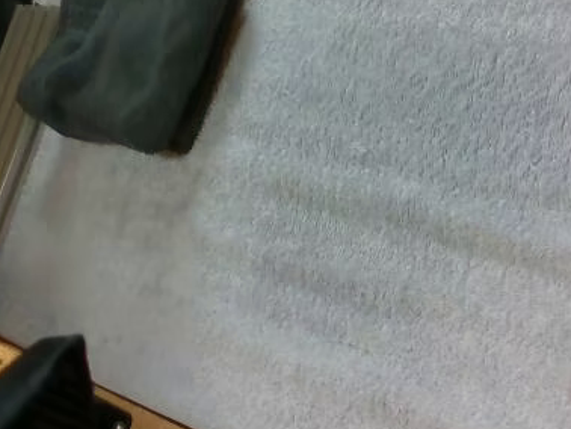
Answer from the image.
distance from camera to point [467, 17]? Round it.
50 centimeters

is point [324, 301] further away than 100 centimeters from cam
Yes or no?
no

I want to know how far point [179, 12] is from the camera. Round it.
61 centimeters

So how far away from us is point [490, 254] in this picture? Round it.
46 centimeters

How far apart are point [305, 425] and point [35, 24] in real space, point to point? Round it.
44 centimeters

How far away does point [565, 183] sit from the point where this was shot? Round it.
44 centimeters

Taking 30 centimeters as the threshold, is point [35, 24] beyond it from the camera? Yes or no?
yes

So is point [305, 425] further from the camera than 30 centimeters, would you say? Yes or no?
yes

